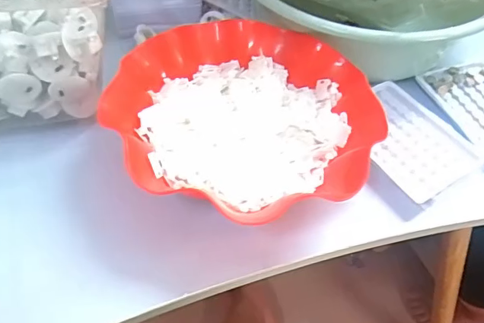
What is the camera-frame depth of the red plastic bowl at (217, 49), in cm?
40.8
